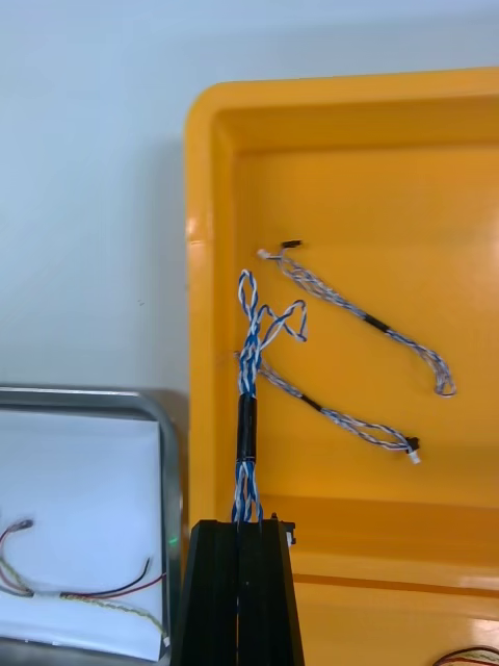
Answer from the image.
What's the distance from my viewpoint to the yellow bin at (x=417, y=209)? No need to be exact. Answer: About 29 centimeters.
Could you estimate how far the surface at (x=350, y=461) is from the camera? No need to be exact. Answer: About 32 centimeters.
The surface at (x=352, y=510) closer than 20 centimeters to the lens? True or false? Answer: False.
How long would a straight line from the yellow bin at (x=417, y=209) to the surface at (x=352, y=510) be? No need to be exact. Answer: About 23 centimeters.
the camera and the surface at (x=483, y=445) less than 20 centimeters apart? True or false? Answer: False.
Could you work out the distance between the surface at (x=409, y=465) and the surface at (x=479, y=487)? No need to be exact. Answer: About 5 centimeters.
